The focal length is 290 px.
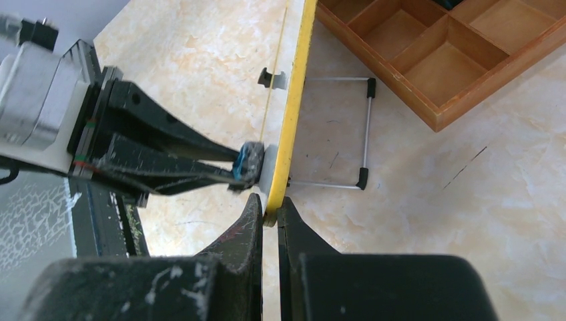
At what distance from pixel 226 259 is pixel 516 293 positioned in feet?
1.023

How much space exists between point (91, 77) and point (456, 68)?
81.5 centimetres

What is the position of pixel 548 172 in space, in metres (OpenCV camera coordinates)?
(0.258, 0.010, 0.277)

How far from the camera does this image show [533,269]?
261 millimetres

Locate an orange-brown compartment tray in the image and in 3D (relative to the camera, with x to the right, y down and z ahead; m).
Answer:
[434,60], at (0.187, -0.126, 0.355)

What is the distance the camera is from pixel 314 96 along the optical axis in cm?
42.1

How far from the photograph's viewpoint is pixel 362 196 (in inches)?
13.74

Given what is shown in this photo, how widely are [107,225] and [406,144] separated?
0.525 metres

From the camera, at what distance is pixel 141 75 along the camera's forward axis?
0.637m

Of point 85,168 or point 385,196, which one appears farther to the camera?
point 385,196

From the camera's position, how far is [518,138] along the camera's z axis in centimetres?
29.6

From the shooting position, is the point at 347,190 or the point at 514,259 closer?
the point at 514,259

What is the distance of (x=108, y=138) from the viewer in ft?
0.610

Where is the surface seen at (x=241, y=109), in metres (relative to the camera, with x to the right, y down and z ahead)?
(-0.069, -0.087, 0.475)

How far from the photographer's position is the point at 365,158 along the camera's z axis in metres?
0.359

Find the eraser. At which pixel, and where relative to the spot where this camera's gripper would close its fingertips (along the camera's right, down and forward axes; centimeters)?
(249, 160), offset (-2.4, -2.2, 9.0)

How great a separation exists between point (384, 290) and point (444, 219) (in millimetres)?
319

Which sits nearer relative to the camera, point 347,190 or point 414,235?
point 414,235

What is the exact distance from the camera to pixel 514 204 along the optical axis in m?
0.282
